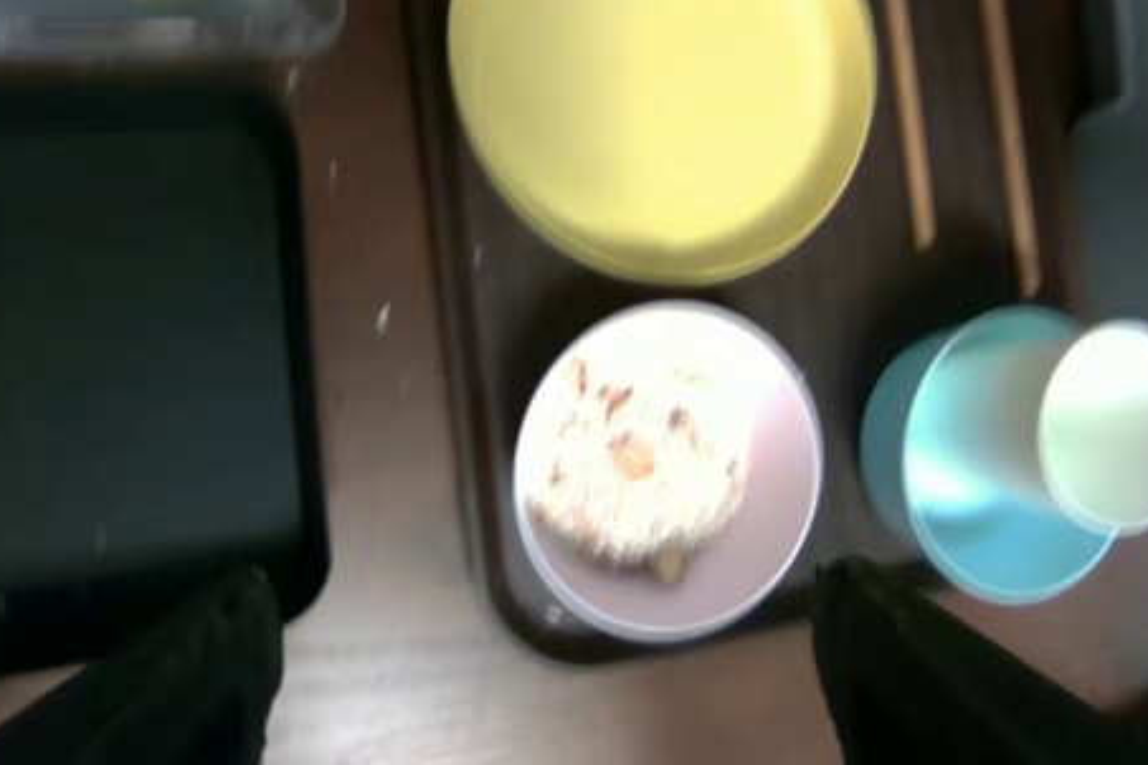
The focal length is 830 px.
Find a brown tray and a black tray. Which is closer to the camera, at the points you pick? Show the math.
Brown tray: at (862, 292), depth ~ 37.3 cm
Black tray: at (21, 421), depth ~ 28.8 cm
Comparison: 28.8 < 37.3
Closer: black tray
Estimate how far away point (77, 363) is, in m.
0.293
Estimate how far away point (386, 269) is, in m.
0.322
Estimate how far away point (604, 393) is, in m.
0.325
